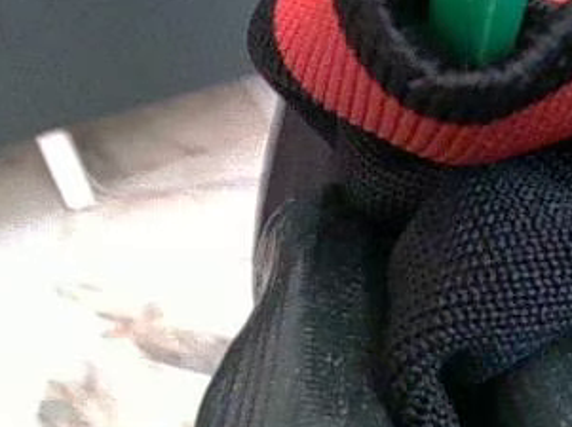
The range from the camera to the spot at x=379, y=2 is 6 centimeters.
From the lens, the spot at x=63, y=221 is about 107 centimeters away.
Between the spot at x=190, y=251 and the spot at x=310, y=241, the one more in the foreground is the spot at x=310, y=241.
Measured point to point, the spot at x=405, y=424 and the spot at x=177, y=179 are 106 centimeters apart.
